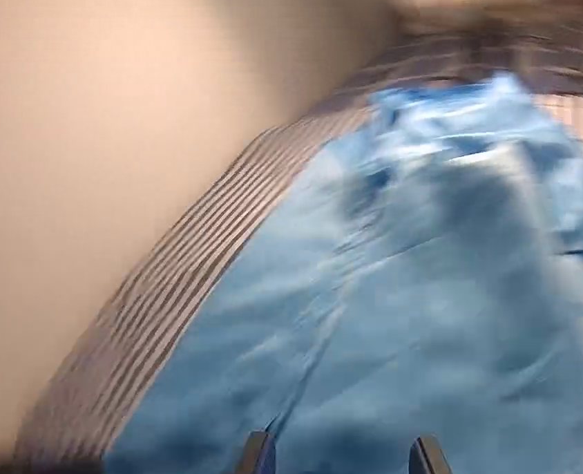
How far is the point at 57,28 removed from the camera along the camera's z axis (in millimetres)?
466

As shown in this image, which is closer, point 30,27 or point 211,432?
point 211,432

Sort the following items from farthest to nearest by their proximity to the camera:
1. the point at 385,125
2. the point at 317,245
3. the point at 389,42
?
1. the point at 389,42
2. the point at 385,125
3. the point at 317,245

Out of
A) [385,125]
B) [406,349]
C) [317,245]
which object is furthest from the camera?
[385,125]

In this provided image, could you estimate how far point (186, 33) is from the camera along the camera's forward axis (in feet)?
2.036

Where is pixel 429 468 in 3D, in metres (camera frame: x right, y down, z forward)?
(0.035, 0.057, 0.090)

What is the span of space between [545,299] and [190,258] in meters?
0.397

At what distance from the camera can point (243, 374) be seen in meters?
0.318

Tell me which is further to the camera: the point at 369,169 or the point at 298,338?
the point at 369,169

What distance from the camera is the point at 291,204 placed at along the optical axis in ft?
1.581

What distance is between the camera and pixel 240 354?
0.335 metres

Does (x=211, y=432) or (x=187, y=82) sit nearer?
(x=211, y=432)

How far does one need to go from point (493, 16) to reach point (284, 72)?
518 mm

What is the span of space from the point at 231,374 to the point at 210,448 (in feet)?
0.205

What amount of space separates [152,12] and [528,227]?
0.599m

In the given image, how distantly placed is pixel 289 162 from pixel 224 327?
27.8 cm

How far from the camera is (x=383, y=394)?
25.8cm

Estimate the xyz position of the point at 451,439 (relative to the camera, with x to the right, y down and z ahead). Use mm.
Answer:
(95, 118, 216)

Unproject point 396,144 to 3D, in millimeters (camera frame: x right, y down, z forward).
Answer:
(118, -111, 471)

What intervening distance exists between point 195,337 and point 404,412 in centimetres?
21.7

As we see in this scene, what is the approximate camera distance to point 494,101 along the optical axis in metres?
0.447

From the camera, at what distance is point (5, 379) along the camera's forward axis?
1.443ft

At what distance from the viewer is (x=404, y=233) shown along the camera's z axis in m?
0.355
